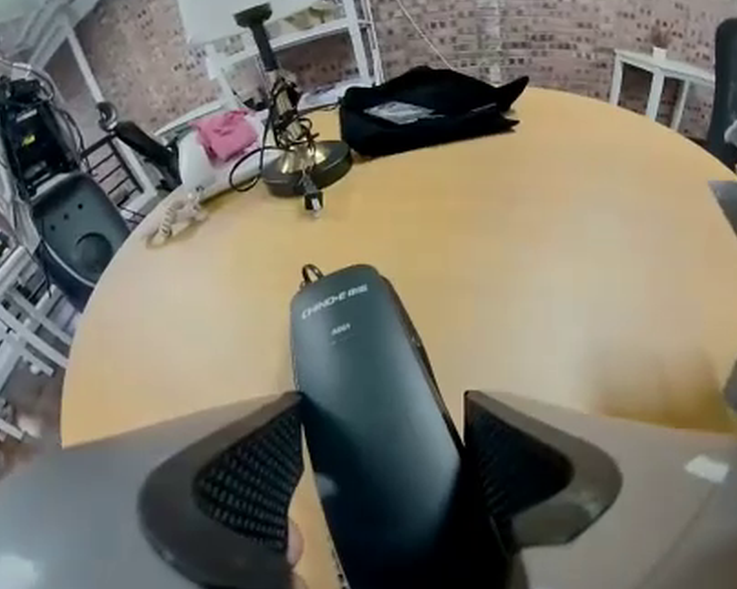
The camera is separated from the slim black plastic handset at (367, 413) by 9.0cm.
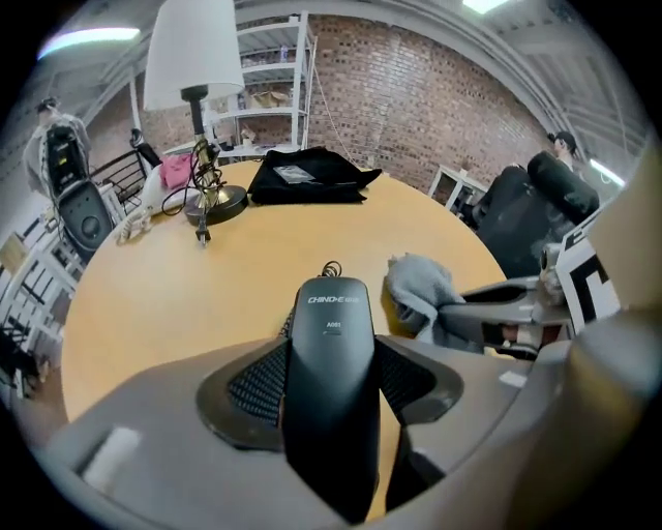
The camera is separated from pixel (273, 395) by 6.7cm.
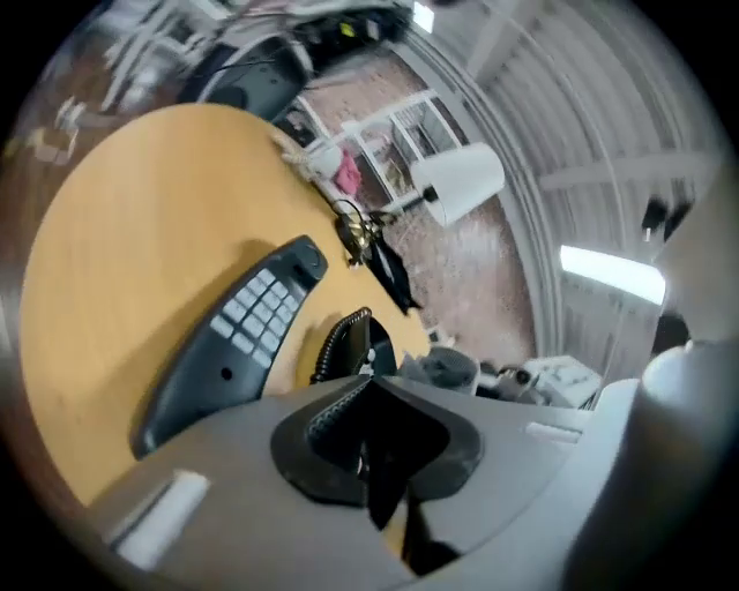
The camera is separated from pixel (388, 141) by 153.2cm.
